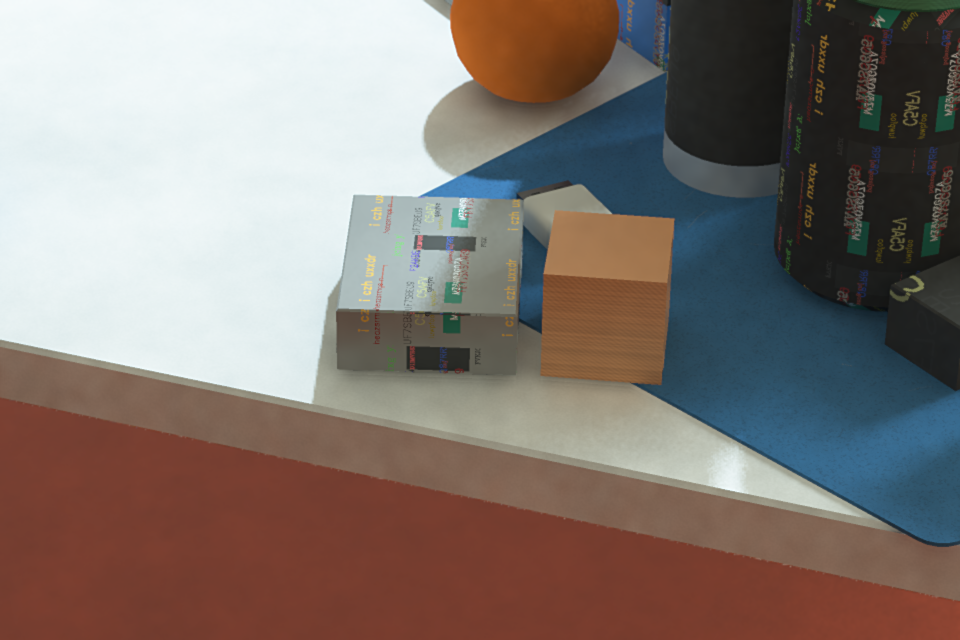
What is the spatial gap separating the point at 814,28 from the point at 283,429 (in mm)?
250

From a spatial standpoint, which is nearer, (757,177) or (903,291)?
(903,291)

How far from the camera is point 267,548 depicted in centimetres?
205.9

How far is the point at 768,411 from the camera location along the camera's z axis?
1105mm

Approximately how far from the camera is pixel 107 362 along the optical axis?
3.706ft

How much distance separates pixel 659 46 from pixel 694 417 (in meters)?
0.271

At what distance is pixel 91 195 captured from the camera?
4.041ft

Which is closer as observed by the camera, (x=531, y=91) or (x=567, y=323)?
(x=567, y=323)

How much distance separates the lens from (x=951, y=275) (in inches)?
44.56

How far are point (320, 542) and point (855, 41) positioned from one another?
3.390ft

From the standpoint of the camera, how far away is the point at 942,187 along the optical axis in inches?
44.41

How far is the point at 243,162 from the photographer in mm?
1256

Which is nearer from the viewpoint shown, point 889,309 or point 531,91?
point 889,309

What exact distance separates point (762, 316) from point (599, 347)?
0.267 feet

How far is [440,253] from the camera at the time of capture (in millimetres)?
1142

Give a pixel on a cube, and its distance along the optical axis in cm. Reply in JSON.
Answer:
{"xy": [606, 297], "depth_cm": 110.0}

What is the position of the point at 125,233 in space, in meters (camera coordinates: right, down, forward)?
(-0.145, -0.035, 1.207)

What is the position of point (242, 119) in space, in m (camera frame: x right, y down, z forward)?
(-0.103, -0.087, 1.287)
